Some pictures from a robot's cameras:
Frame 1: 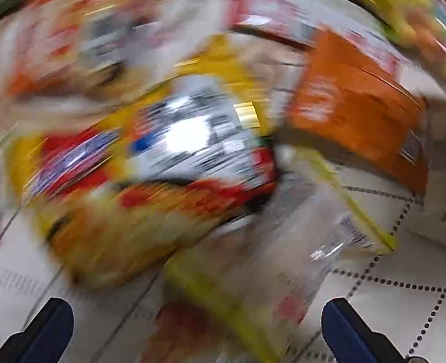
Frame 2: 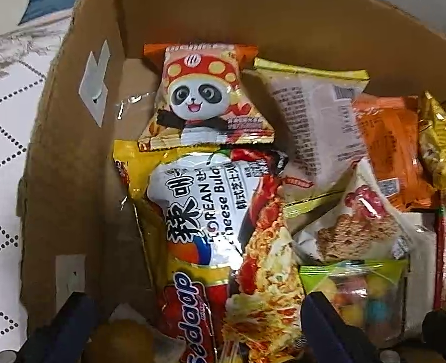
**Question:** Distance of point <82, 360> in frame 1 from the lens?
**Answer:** 5.5 inches

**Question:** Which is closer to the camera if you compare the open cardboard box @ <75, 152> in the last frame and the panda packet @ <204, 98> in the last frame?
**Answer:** the open cardboard box

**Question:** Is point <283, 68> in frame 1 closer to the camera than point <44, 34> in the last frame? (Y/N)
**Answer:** Y

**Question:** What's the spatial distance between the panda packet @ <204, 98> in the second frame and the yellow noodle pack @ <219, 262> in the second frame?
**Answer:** 3.8 inches

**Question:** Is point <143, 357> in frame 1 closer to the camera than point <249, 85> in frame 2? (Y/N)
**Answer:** Y

